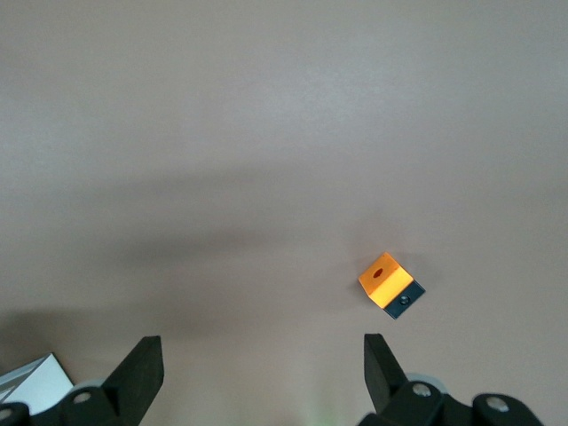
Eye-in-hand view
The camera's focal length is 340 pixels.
Question: please estimate depth for the spot at pixel 91,328
Use centimetres.
Answer: 63.1 centimeters.

Question: please estimate depth for the spot at pixel 334,153
Use centimetres.
Answer: 57.6 centimeters.

Question: please estimate depth for the spot at pixel 372,264
Use centimetres.
Answer: 62.3 centimeters.

Question: please estimate depth for the spot at pixel 8,160
Use centimetres.
Answer: 55.8 centimeters.

Question: please estimate depth for the spot at pixel 391,340
Use centimetres.
Answer: 66.2 centimeters.

Question: please estimate depth for the spot at pixel 26,201
Use centimetres.
Answer: 57.4 centimeters.

Question: Taking depth into account, what's the distance between the spot at pixel 391,340 and the spot at pixel 26,201? Use centimetres.
Answer: 70.2 centimeters.

Question: Tell me the distance from the camera to the spot at pixel 279,141. Use centimetres.
Answer: 56.8 centimeters.

